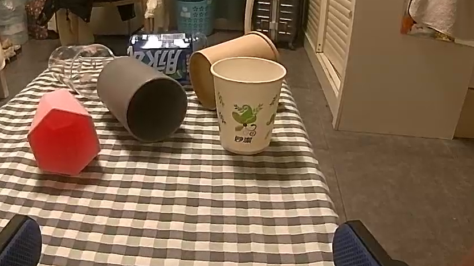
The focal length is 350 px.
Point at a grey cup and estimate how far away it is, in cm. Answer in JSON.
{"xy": [126, 94], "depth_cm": 33.5}
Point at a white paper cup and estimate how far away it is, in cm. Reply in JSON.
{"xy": [246, 84], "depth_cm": 29.8}
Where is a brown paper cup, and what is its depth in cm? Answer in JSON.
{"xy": [250, 45], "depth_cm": 41.4}
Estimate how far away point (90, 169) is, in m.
0.321
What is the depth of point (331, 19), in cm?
174.3
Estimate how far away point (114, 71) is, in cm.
37.8
